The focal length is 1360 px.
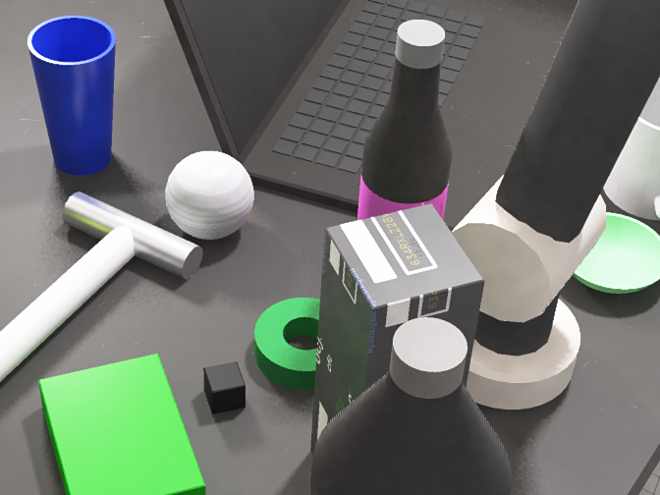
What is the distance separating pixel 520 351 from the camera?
91.9 centimetres

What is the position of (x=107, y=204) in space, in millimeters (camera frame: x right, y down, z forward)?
(-168, -32, 1031)

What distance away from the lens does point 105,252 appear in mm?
991

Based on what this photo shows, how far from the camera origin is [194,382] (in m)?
0.936

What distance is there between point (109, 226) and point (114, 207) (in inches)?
0.77

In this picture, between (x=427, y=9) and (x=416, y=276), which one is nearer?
(x=416, y=276)

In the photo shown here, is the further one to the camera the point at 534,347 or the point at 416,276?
the point at 534,347

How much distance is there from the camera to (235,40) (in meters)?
1.083

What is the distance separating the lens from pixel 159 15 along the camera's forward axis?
126.7 cm

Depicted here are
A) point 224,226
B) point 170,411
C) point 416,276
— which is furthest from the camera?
point 224,226

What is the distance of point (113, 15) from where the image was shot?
1263 mm

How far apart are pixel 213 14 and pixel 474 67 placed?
27.1cm

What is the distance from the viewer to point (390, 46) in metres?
1.226

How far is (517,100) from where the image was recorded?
1.177 meters

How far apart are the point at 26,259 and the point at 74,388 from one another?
0.162 metres

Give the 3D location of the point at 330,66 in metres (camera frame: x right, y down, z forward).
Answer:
(0.000, -0.160, 1.200)

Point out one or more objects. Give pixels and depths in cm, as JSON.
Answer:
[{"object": "hammer", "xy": [49, 312], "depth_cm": 94.6}, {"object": "ball", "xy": [209, 194], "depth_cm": 99.8}, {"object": "bowl", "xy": [624, 257], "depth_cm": 104.7}]

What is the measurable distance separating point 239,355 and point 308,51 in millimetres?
352
